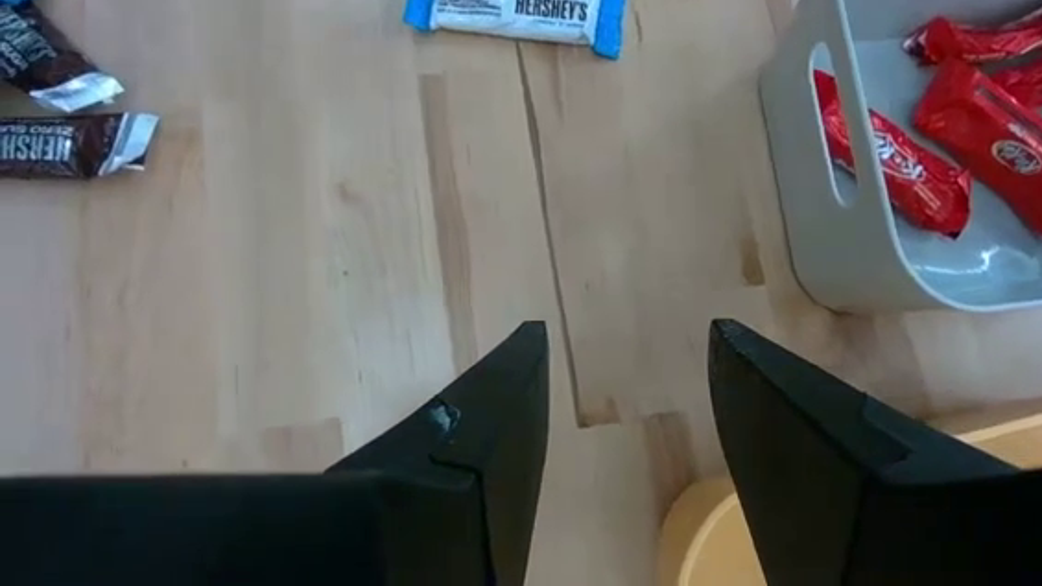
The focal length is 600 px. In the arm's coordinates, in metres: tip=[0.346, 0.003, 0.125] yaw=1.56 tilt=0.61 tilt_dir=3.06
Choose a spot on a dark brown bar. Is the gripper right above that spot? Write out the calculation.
Dark brown bar: pixel (63, 146)
Going straight down, the gripper lands at: (598, 380)
Error right in the image: about -0.202 m
Error up in the image: about 0.084 m
Image right, in the arm's axes = (cos(yaw), sin(yaw)) = (cos(1.56), sin(1.56)) = (0.011, 1.000)
Image up, in the arm's axes = (-sin(yaw), cos(yaw)) = (-1.000, 0.011)
Move = error right * image right + error up * image up = -0.202 * (0.011, 1.000) + 0.084 * (-1.000, 0.011) = (-0.086, -0.201) m
Target = tip + move = (0.346, 0.003) + (-0.086, -0.201) = (0.260, -0.198) m
Length of the move = sqrt((-0.086)^2 + (-0.201)^2) = 0.219 m
Lined up (within 0.02 m)? 0.219 >= 0.02, so no
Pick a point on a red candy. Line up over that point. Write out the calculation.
Red candy: pixel (1009, 146)
Going straight down, the gripper lands at: (598, 380)
Error right in the image: about 0.171 m
Error up in the image: about 0.095 m
Image right, in the arm's axes = (cos(yaw), sin(yaw)) = (cos(1.56), sin(1.56)) = (0.011, 1.000)
Image up, in the arm's axes = (-sin(yaw), cos(yaw)) = (-1.000, 0.011)
Move = error right * image right + error up * image up = 0.171 * (0.011, 1.000) + 0.095 * (-1.000, 0.011) = (-0.093, 0.172) m
Target = tip + move = (0.346, 0.003) + (-0.093, 0.172) = (0.253, 0.175) m
Length of the move = sqrt((-0.093)^2 + 0.172^2) = 0.196 m
Lined up before moving (within 0.02 m)? 0.196 >= 0.02, so no
